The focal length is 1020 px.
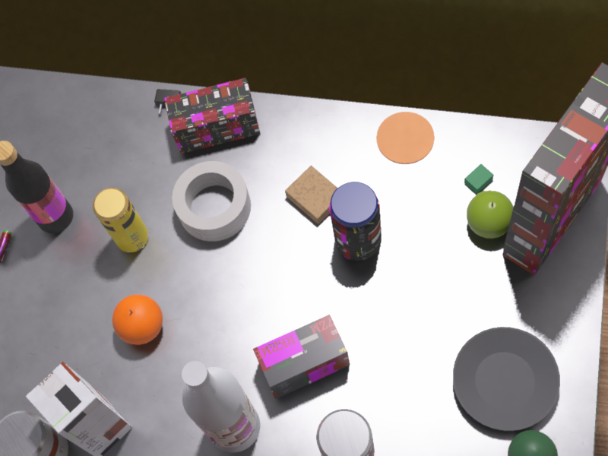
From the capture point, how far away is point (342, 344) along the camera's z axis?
56.43 inches

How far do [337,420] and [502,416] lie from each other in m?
0.25

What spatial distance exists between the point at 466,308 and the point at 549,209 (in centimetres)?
25.8

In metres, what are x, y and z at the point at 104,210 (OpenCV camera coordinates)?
(-0.288, -0.025, 1.476)

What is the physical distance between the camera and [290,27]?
1745mm

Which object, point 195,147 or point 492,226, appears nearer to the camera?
point 492,226

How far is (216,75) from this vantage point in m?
1.94

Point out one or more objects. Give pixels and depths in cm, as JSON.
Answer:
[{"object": "jar", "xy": [356, 220], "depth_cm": 142.5}, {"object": "box", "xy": [212, 115], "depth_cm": 158.9}]

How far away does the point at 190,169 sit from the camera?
62.43 inches

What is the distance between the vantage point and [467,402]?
1.44 m

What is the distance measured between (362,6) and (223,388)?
704 millimetres

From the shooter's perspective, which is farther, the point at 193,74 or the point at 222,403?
the point at 193,74

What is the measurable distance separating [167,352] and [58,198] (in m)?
0.29

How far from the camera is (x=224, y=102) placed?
1596mm

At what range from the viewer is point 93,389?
1.41 m

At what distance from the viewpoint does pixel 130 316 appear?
1.48m

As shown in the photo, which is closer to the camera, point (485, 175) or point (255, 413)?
point (255, 413)

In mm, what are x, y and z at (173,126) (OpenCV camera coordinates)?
(-202, -157, 1588)
